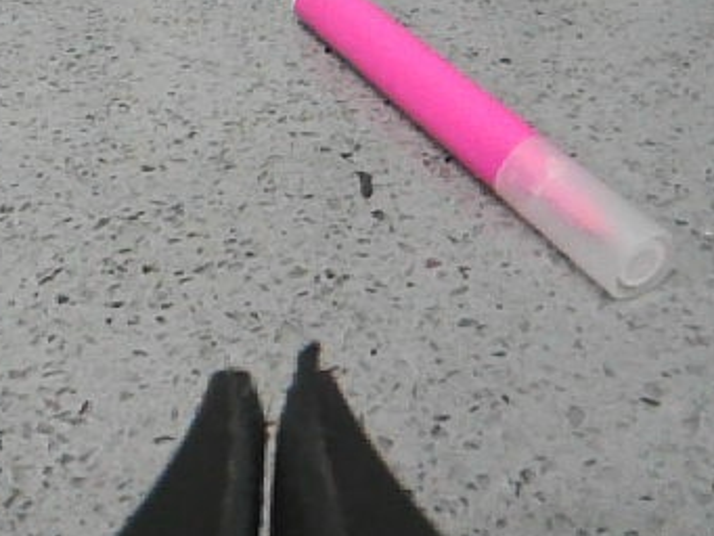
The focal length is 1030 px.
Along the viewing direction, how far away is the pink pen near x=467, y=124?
219 mm
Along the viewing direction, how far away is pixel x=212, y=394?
106 mm
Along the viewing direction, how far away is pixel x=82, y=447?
169 mm
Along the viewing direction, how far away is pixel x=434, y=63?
234 mm
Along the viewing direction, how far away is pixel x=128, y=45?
268 mm
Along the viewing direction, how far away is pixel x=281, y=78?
256 mm
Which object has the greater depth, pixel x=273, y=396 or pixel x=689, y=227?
pixel x=689, y=227
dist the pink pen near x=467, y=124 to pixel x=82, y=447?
103 mm
